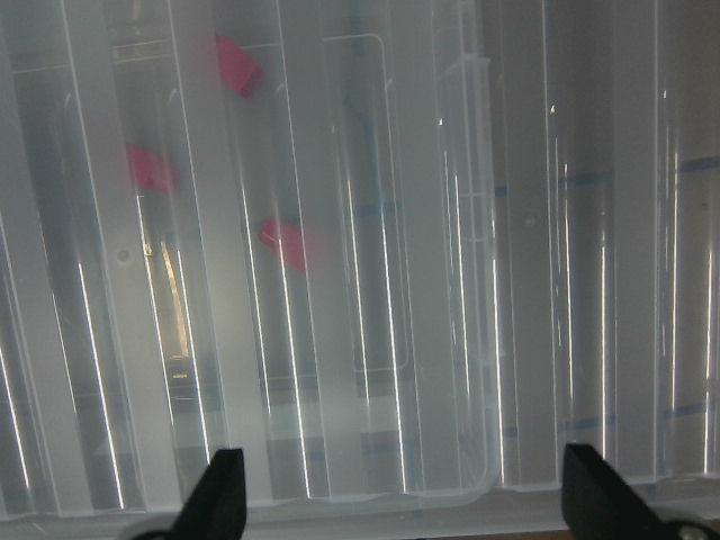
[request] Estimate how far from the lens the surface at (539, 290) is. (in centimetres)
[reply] ~30.8 centimetres
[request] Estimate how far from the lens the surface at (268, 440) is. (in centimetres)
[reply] ~32.7 centimetres
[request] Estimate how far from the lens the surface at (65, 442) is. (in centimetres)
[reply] ~32.8 centimetres
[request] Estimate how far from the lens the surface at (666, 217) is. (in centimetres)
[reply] ~30.0 centimetres
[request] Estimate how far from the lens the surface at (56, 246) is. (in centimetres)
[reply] ~30.9 centimetres
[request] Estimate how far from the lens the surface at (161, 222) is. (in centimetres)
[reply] ~30.6 centimetres
